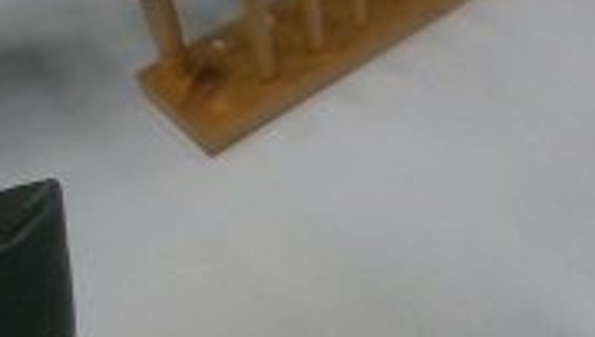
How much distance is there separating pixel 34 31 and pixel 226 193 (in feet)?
0.643

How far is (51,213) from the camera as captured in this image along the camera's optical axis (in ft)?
0.270

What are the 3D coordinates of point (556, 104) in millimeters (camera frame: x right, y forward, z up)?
(125, 337, 31)

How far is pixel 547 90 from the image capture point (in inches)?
13.57

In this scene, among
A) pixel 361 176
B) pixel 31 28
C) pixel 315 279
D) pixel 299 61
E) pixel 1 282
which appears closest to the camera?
pixel 1 282

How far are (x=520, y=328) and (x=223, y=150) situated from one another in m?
0.161

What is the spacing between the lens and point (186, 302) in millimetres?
288

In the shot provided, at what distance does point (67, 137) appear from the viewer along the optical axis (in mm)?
369

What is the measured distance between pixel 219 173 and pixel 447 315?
0.127 meters

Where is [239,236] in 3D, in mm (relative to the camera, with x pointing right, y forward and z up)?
(-24, 308, -29)

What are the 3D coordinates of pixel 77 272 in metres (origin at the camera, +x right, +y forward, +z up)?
(-0.091, 0.306, -0.043)

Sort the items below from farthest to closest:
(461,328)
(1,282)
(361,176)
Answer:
(361,176)
(461,328)
(1,282)

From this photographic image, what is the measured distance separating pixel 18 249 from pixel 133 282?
0.230 m

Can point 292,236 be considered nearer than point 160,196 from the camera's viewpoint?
Yes

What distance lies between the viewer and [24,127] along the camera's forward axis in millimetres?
379

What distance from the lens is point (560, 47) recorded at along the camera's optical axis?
0.366 m

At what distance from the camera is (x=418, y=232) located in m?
0.295

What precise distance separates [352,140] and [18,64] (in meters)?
0.206

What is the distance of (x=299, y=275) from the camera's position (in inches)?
11.37

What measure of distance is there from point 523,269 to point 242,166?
13.5 cm

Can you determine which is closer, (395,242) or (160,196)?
(395,242)

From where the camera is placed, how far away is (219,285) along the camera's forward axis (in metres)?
0.291

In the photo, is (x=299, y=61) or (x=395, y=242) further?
(x=299, y=61)
